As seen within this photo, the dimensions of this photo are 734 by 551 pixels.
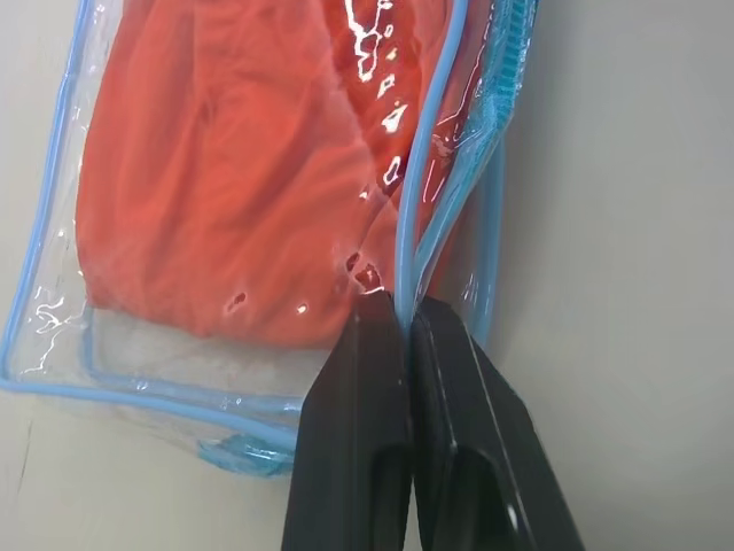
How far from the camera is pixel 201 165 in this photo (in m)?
0.155

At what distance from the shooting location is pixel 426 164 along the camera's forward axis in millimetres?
91

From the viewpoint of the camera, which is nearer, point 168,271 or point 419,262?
point 419,262

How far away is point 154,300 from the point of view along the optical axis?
0.157 m

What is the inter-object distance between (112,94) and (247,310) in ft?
0.397

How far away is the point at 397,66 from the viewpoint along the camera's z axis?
0.113 m

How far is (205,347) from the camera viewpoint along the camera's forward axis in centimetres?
15.9

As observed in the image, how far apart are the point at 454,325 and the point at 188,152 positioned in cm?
12.4

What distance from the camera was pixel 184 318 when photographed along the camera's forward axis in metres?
0.151

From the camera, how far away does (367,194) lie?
0.113m

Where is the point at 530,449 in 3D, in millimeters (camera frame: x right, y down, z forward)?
(22, 23, 60)

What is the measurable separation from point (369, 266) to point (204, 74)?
10.1cm

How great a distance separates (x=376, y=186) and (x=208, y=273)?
0.217 ft

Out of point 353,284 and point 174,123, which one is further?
point 174,123

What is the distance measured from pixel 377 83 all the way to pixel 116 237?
0.114 metres

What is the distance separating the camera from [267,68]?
14.2cm

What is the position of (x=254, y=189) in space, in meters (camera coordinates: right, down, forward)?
(-0.034, -0.026, 0.136)

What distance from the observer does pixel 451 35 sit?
94 millimetres

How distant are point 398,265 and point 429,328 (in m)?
0.016

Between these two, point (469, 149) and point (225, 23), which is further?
point (225, 23)

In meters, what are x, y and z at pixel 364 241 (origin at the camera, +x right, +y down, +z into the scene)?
(-0.001, -0.009, 0.111)
